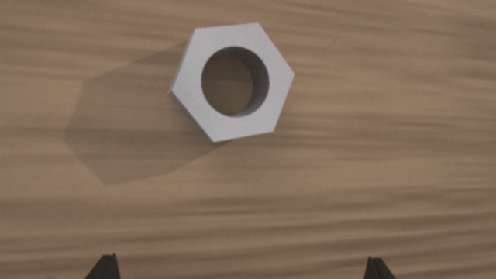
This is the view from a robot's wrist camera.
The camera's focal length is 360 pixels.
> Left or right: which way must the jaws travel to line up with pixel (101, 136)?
left
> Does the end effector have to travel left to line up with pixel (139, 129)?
Yes
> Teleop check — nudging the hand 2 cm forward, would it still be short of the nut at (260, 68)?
Yes
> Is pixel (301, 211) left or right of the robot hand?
right
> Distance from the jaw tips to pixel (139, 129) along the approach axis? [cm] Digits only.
3.0
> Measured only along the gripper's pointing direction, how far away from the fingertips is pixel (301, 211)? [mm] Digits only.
33
